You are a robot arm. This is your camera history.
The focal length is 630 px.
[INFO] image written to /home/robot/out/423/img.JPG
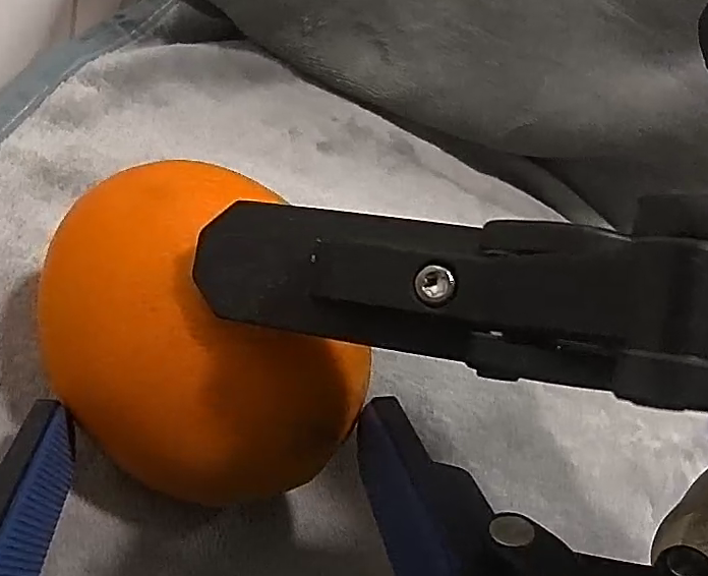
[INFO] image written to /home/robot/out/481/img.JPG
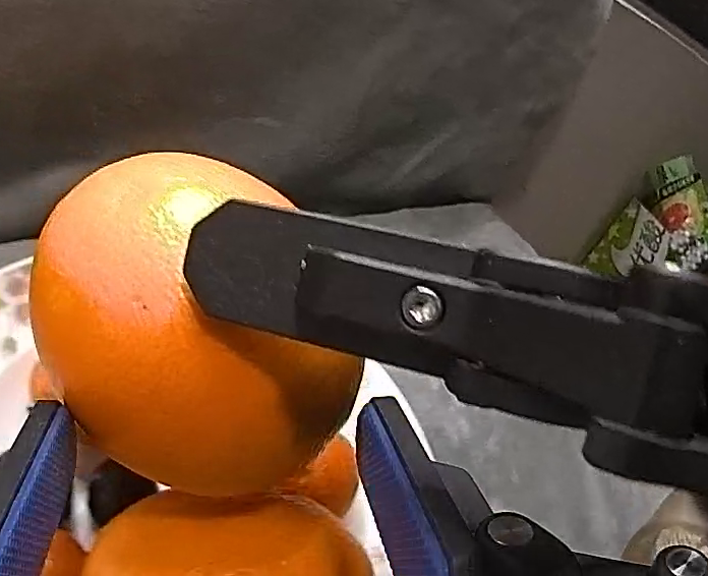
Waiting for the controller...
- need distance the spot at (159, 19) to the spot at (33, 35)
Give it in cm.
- 4.9 centimeters.
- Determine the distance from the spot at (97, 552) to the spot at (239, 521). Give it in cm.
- 3.6 centimeters.
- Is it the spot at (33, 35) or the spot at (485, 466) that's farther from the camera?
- The spot at (485, 466).
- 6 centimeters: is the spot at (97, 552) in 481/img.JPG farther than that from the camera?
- Yes.
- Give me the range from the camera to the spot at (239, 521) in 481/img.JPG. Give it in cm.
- 12.8 centimeters.
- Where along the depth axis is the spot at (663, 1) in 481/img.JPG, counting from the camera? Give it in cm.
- 166.6 centimeters.
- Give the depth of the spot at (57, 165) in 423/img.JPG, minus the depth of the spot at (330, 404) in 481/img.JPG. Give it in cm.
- 5.6 centimeters.
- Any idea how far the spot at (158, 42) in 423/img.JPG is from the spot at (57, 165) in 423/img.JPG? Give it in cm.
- 9.5 centimeters.
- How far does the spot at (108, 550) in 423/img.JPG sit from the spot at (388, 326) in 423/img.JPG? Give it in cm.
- 7.5 centimeters.
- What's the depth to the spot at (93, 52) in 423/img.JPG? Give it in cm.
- 20.8 centimeters.
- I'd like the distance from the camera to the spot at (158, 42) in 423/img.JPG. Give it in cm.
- 23.6 centimeters.
